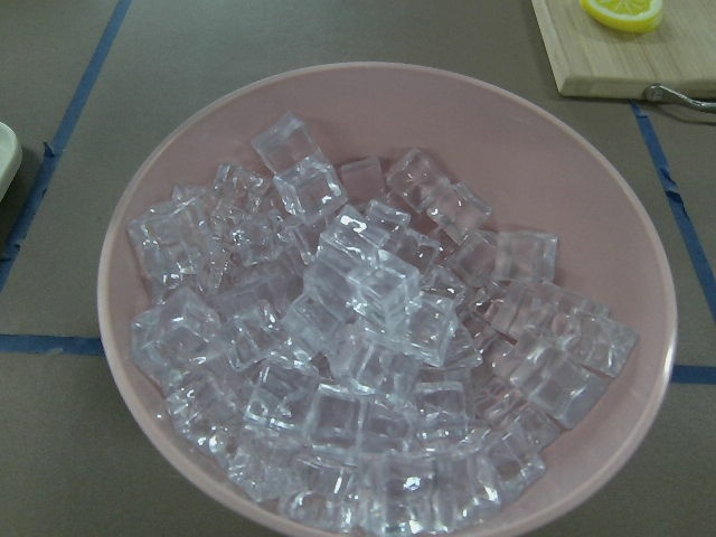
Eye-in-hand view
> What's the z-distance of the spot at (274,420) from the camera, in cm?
18
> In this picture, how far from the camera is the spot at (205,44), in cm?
40
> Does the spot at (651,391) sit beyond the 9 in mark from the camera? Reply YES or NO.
NO
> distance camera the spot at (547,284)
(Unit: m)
0.22
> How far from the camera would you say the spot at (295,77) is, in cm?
24
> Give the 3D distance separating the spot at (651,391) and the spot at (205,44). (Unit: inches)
15
